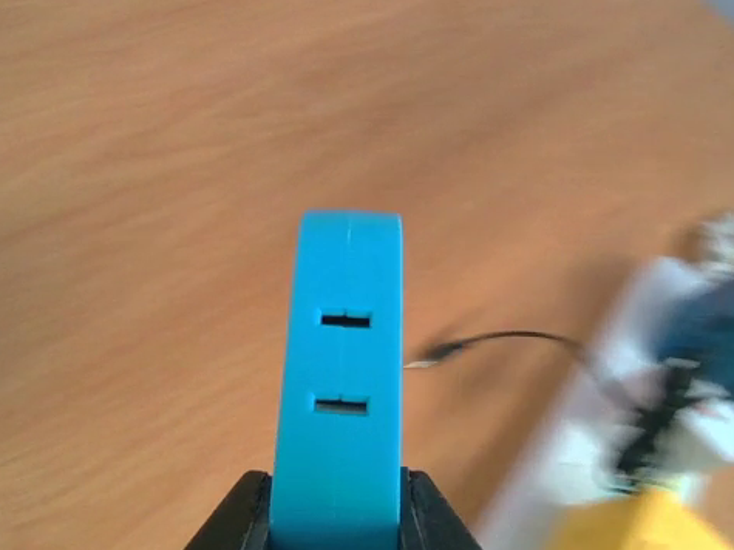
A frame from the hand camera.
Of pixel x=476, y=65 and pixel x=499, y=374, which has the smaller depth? pixel x=499, y=374
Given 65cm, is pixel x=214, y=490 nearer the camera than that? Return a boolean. true
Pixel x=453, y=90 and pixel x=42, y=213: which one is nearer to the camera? pixel x=42, y=213
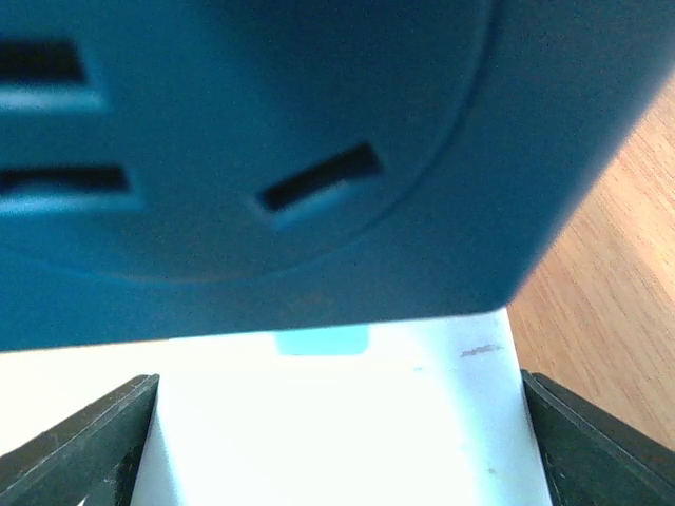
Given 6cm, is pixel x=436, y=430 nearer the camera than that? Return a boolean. false
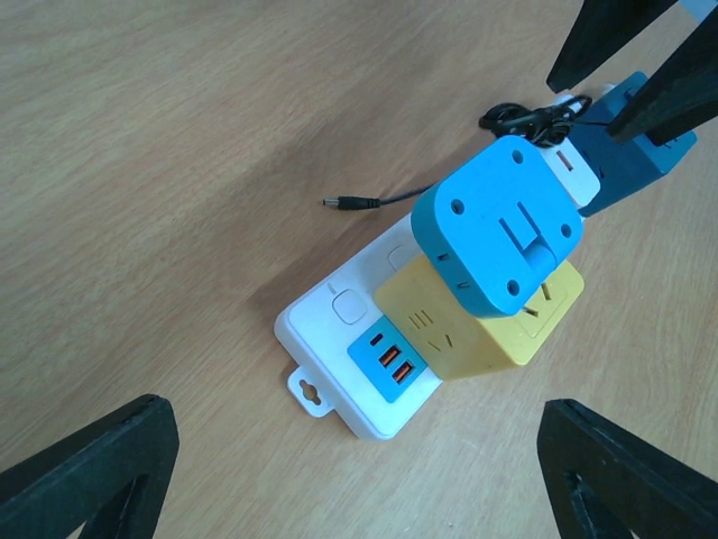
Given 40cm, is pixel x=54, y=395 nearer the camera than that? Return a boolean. true
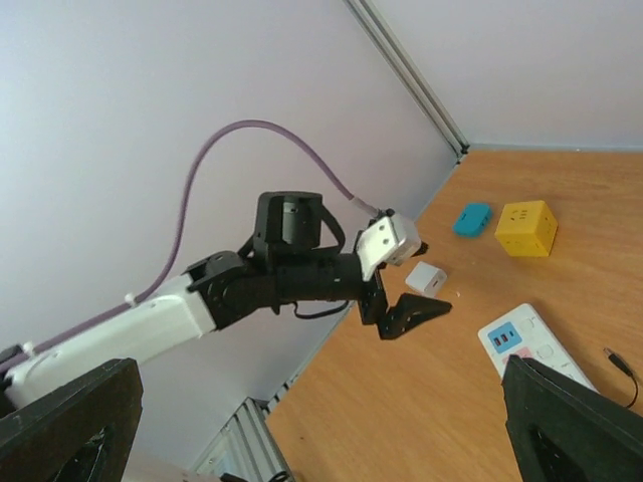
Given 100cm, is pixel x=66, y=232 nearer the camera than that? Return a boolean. true
